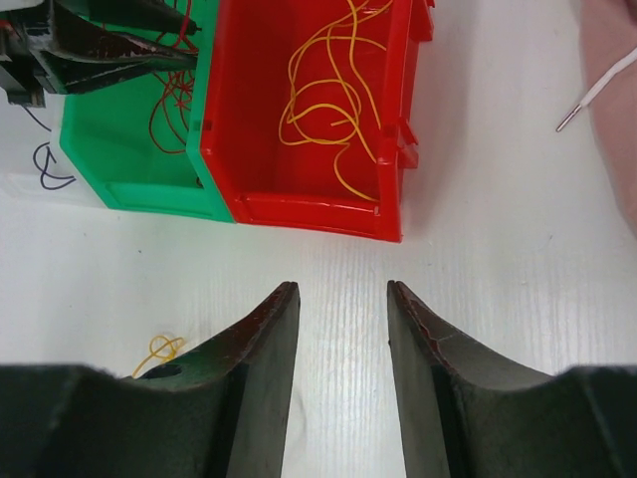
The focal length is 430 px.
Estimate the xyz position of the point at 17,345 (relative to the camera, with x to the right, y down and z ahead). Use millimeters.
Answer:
(-294, 104, 437)

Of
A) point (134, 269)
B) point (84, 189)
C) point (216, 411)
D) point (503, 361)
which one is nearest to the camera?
point (216, 411)

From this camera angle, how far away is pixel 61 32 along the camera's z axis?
8.48 inches

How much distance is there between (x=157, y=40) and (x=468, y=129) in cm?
21.2

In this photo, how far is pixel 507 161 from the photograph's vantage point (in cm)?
26.9

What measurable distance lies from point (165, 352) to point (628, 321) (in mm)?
336

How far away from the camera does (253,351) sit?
0.284ft

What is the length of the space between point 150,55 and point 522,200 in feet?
0.795

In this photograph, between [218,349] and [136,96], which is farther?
[136,96]

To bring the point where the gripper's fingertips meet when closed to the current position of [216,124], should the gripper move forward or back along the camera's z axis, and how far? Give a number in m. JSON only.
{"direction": "forward", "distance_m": 0.114}

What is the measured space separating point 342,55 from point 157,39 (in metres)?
0.125

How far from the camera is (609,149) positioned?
0.787ft

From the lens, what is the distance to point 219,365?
7.9 cm

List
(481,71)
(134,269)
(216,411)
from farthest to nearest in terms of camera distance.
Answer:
(134,269)
(481,71)
(216,411)

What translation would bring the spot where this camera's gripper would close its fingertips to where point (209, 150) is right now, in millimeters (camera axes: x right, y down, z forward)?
(-73, -70, 115)

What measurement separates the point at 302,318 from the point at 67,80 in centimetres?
20.8

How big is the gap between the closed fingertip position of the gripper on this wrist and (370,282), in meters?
0.155

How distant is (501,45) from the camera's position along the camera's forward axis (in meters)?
0.275

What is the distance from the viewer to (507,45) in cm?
27.3

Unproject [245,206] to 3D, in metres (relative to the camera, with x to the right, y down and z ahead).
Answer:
(-0.049, -0.022, 0.292)

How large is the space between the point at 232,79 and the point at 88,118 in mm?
123

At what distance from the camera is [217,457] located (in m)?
0.062

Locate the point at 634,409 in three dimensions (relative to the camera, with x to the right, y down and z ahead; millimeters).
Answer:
(24, 13, 31)

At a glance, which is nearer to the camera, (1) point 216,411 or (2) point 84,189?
(1) point 216,411

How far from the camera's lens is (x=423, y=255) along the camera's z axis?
287 millimetres

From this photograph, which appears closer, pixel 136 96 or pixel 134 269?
pixel 136 96

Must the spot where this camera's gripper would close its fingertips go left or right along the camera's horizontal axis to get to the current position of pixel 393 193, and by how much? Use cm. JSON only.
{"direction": "right", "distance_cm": 3.4}
